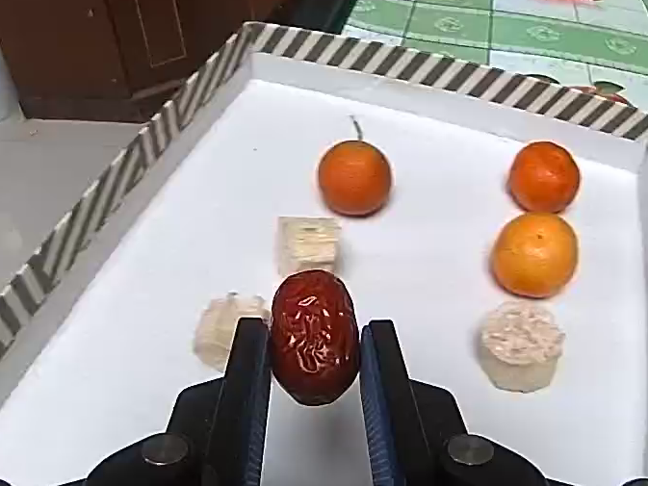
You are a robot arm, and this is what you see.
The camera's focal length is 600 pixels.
toward the orange at (535, 249), the camera-relative depth direction for the dark red date: farther
Which way the dark red date moves to reach the orange at (535, 249), left or right in the image: right.
The orange at (535, 249) is the target; the vertical direction the dark red date needs to travel in the image is up.
